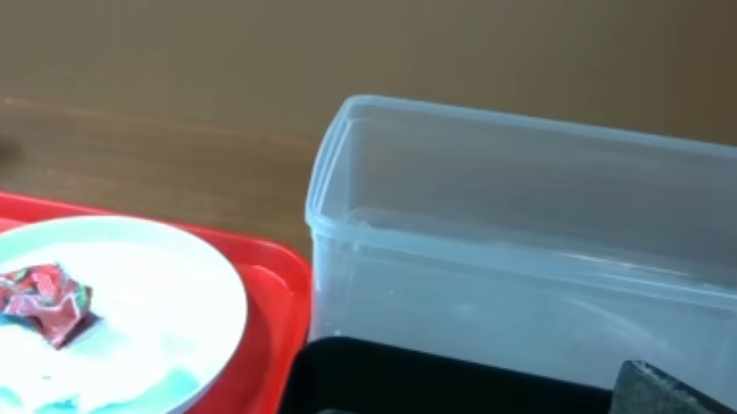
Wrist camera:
Can you tell me the distance from the gripper's fingers to the plate seen at (151, 355)?
(1) 28 centimetres
(2) 13 centimetres
(3) 57 centimetres
1
